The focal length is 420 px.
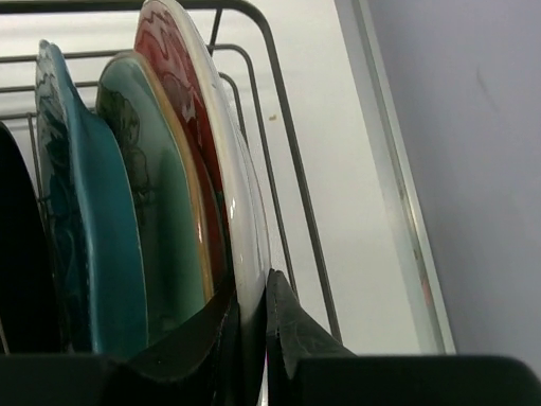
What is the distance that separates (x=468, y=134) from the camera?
1.161 ft

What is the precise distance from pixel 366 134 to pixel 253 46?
0.419 feet

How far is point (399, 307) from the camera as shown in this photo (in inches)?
14.22

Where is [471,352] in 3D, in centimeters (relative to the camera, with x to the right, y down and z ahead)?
(19.0, 14.1, 38.5)

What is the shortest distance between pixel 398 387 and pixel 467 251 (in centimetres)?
38.0

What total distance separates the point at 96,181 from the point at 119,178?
1.5 cm

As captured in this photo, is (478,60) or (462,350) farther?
(462,350)

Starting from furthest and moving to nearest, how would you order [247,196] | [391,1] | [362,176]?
[391,1], [362,176], [247,196]

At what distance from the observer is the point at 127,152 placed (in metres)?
0.182

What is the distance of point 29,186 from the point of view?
23.0 cm

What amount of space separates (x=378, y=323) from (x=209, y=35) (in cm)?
28.6

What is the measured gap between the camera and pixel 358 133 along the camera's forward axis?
38.4 cm

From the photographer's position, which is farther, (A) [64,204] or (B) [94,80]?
(B) [94,80]

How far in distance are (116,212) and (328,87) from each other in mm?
278

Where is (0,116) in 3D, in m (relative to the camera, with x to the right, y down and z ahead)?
(-0.196, -0.063, 0.306)

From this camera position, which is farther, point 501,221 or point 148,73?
point 501,221

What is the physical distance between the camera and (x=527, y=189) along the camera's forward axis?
30.8 cm

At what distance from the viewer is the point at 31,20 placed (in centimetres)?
33.2

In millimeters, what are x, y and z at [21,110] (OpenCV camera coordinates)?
(-185, -68, 313)

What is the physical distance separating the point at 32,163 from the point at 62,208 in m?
0.074

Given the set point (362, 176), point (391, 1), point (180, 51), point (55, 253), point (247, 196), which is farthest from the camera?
point (391, 1)

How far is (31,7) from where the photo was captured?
0.222 meters

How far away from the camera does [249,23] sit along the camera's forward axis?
0.377 metres
